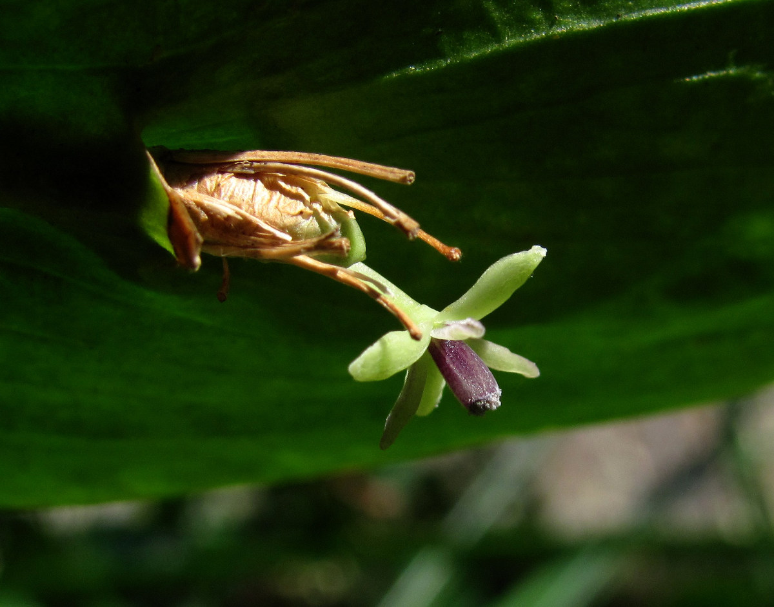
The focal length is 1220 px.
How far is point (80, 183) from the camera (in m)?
0.05
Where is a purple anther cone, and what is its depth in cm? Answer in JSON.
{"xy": [466, 375], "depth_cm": 4.7}
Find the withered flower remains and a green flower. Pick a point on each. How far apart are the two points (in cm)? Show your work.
Withered flower remains: pixel (280, 212), depth ≈ 4.5 cm
Green flower: pixel (446, 345), depth ≈ 4.7 cm
Offset across the image ≈ 0.8 cm
Depth offset = 4.7 − 4.5 = 0.2 cm
Total distance = √(offset across the image² + depth offset²) = √(0.8² + 0.2²) = 0.8 cm
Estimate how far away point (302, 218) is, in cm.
4.5
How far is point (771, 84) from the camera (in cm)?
5.3
